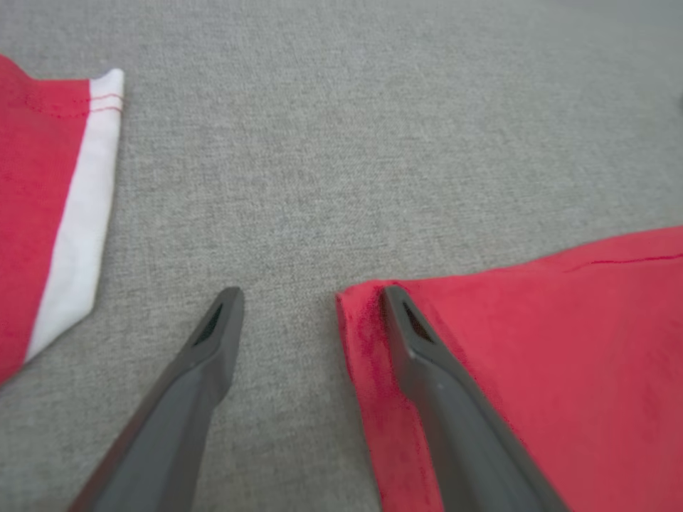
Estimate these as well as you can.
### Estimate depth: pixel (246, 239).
From where the picture was taken, pixel (246, 239) is about 112 mm away.

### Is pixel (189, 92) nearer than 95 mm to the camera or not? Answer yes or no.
No

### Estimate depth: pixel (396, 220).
From where the picture was taken, pixel (396, 220) is about 132 mm away.

